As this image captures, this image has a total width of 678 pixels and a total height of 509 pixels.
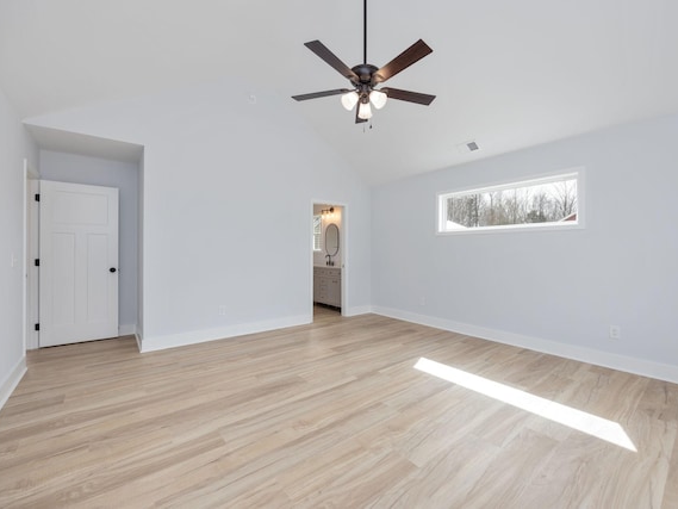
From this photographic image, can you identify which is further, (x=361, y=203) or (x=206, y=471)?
(x=361, y=203)

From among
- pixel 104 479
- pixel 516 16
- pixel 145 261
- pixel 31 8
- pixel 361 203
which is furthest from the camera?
pixel 361 203

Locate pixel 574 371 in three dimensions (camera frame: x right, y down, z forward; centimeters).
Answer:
(245, 121, 312)

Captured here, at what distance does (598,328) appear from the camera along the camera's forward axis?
3.31 metres

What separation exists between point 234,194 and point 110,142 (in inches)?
58.6

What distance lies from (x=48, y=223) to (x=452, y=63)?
5.18m

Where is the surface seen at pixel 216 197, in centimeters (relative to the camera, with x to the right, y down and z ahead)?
(-169, -80, 439)

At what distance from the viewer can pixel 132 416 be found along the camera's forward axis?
238cm

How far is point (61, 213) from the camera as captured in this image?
4160mm

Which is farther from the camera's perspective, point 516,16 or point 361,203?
point 361,203

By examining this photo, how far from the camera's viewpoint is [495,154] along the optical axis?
13.8 feet

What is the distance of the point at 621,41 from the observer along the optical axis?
2.43 m

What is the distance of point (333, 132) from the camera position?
5152mm

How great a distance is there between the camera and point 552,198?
379 centimetres

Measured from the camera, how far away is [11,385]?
2.82 meters

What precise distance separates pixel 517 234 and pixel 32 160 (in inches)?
234

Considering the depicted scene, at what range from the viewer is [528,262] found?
3.93 m

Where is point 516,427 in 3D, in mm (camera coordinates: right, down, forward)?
(1264, 1225, 2152)

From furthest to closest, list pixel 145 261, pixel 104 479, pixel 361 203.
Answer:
pixel 361 203, pixel 145 261, pixel 104 479

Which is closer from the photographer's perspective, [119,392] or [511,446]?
[511,446]

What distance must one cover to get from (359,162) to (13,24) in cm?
431

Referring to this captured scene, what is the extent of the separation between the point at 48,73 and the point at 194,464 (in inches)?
133

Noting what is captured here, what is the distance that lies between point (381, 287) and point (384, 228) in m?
1.16
